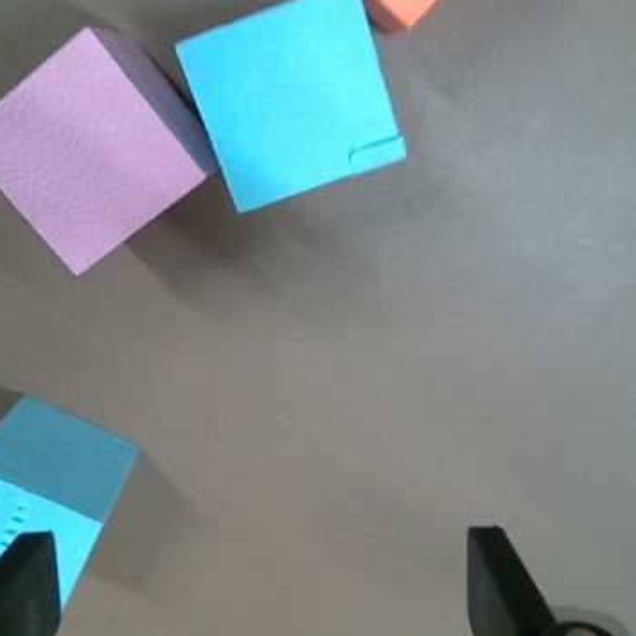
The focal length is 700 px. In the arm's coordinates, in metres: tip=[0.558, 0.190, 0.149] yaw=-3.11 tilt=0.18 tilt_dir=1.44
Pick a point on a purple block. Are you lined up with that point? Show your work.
Purple block: pixel (92, 144)
Going straight down, the gripper lands at: (291, 320)
Error right in the picture ≈ -0.061 m
Error up in the picture ≈ 0.085 m
Picture right, in the arm's axes = (cos(yaw), sin(yaw)) = (cos(-3.11), sin(-3.11)) = (-1.000, -0.032)
Picture up, in the arm's axes = (-sin(yaw), cos(yaw)) = (0.032, -1.000)
Move = error right × picture right + error up × picture up = -0.061 × (-1.000, -0.032) + 0.085 × (0.032, -1.000) = (0.064, -0.083) m
New position = tip + move = (0.558, 0.190) + (0.064, -0.083) = (0.622, 0.107) m
Distance to move = √(0.064² + (-0.083)²) = 0.105 m
Lined up (within 0.02 m)? 0.105 ≥ 0.02, so no
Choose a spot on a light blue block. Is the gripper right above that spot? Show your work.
Light blue block: pixel (288, 85)
Going straight down, the gripper lands at: (291, 320)
Error right in the picture ≈ 0.003 m
Error up in the picture ≈ 0.102 m
Picture right, in the arm's axes = (cos(yaw), sin(yaw)) = (cos(-3.11), sin(-3.11)) = (-1.000, -0.032)
Picture up, in the arm's axes = (-sin(yaw), cos(yaw)) = (0.032, -1.000)
Move = error right × picture right + error up × picture up = 0.003 × (-1.000, -0.032) + 0.102 × (0.032, -1.000) = (0.000, -0.102) m
New position = tip + move = (0.558, 0.190) + (0.000, -0.102) = (0.558, 0.088) m
Distance to move = √(0.000² + (-0.102)²) = 0.102 m
Lined up (within 0.02 m)? 0.102 ≥ 0.02, so no
